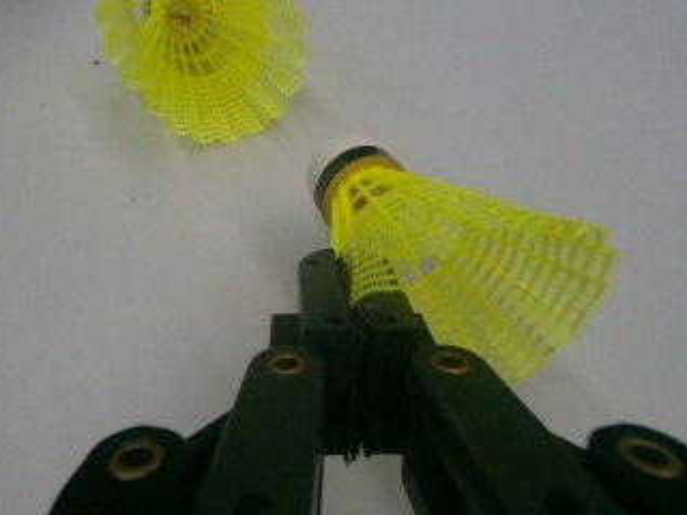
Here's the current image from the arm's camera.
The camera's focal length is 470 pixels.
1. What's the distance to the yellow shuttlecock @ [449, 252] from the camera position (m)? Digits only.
0.142
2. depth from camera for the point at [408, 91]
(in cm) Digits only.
22.0
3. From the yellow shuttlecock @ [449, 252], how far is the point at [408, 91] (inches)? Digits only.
4.3
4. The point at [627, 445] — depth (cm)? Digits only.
6.0
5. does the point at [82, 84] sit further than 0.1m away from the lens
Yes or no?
Yes.
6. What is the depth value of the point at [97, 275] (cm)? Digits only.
14.6
